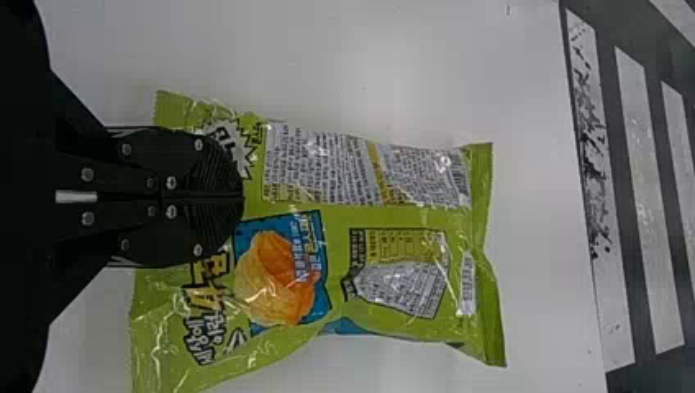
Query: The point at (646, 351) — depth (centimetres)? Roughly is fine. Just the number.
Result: 226
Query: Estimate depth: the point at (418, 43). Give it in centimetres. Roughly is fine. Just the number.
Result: 36
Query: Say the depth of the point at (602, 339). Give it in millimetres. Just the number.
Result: 1972
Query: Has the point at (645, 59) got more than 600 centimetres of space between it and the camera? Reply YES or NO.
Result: NO.
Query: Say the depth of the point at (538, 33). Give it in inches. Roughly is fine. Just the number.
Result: 20
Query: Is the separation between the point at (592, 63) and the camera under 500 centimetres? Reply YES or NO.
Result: YES.
